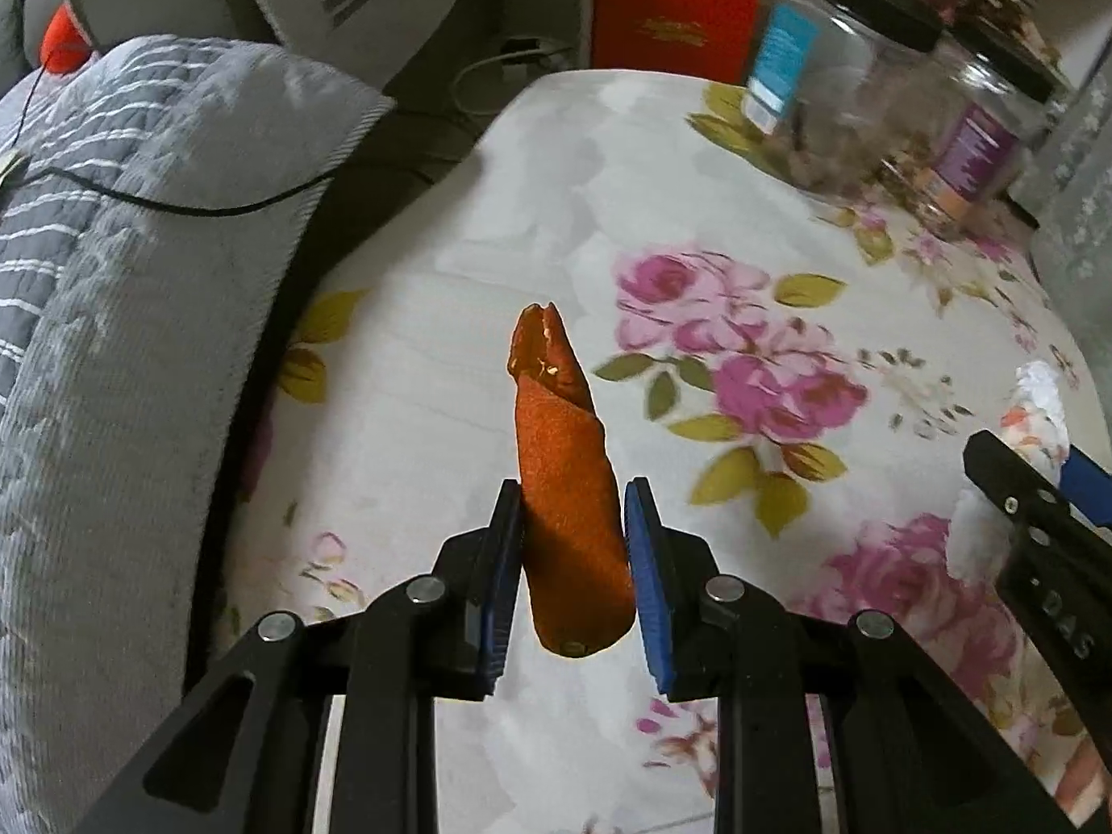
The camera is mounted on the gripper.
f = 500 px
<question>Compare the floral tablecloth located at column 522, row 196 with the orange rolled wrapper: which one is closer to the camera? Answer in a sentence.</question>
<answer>The orange rolled wrapper is closest.</answer>
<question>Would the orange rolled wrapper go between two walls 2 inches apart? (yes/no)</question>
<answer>yes</answer>
